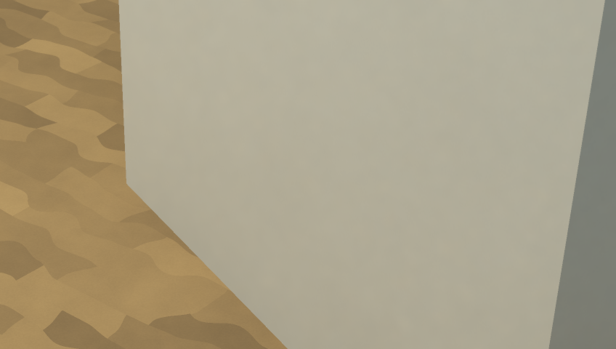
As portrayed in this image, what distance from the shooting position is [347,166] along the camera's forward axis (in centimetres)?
45.7

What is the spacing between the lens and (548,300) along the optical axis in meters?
0.38

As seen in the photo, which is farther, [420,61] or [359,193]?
[359,193]

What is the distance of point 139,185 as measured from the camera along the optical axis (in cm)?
63.2

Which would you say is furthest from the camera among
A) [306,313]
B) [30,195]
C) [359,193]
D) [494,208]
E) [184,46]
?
[30,195]

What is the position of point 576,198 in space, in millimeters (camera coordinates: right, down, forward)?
(75, 7, 357)

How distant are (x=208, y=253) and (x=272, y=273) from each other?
2.38 inches

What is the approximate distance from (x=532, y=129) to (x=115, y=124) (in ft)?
1.24

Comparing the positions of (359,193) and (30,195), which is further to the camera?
(30,195)

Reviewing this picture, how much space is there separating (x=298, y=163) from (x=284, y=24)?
0.05 meters

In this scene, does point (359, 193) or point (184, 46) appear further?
point (184, 46)

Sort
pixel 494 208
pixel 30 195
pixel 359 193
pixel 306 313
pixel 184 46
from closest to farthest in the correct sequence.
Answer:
pixel 494 208 < pixel 359 193 < pixel 306 313 < pixel 184 46 < pixel 30 195

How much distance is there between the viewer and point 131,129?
62.3 centimetres

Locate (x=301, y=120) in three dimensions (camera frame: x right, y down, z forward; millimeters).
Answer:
(-3, -20, 478)

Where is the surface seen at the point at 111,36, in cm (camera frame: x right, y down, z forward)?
(-12.3, -8.7, 80.3)

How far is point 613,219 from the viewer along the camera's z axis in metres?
0.37

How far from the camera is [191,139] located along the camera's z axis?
1.859ft

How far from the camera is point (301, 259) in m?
0.51

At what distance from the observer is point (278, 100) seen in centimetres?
48.9

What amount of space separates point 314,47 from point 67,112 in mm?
291

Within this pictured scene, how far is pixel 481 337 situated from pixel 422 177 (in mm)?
55

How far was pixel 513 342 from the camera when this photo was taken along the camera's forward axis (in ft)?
1.30

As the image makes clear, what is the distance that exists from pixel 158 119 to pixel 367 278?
169mm
